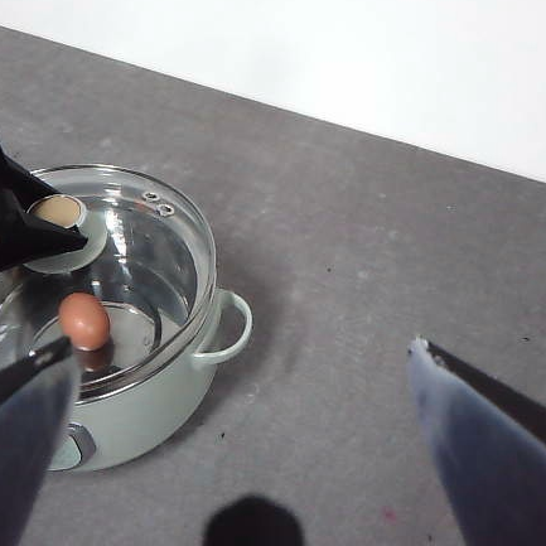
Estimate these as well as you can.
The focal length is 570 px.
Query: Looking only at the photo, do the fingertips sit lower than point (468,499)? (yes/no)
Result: no
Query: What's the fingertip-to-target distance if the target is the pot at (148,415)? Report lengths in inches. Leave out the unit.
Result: 13.6
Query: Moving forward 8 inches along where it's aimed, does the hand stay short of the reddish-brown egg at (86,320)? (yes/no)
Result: yes
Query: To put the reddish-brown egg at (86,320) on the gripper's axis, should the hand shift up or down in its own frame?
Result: down
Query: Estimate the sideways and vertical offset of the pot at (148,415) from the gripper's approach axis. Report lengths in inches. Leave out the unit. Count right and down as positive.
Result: (-3.0, 8.6)
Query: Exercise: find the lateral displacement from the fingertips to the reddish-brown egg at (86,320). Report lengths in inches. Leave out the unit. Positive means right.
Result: -5.5
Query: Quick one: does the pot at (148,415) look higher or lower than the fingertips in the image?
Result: lower
